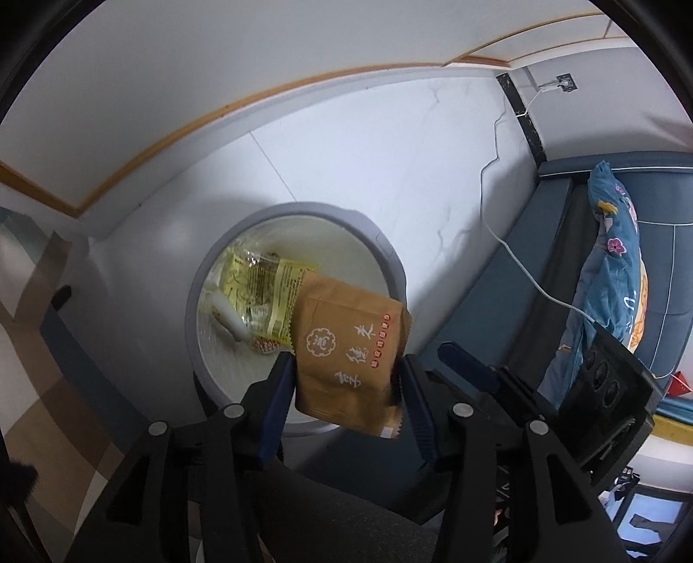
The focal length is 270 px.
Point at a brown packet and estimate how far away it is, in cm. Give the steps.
Pixel: (350, 333)
Opposite edges: (341, 425), (354, 287)
Span in the image = sqrt((354 - 341)**2 + (425 - 287)**2) = 139 px
Real span ~ 6.1 cm
Depth = focal length * real span / span in the image = 270 * 6.1 / 139 = 11.8 cm
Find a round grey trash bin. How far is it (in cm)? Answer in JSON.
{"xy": [340, 241], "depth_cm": 26.7}
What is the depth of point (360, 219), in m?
0.237
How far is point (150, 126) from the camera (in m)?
0.167
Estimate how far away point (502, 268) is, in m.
0.574
